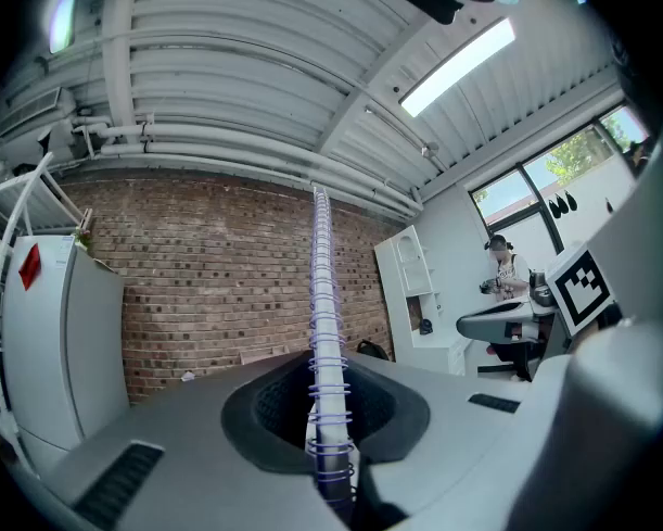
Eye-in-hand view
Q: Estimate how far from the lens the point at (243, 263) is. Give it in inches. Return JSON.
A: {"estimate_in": 43.9}
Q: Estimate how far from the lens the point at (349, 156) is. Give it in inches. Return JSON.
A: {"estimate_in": 68.1}
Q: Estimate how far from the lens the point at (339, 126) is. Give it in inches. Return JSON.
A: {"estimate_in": 47.4}
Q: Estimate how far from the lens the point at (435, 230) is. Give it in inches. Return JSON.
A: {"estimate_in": 89.9}
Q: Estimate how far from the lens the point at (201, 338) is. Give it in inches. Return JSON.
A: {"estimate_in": 31.8}
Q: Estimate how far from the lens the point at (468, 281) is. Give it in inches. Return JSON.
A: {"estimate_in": 73.6}
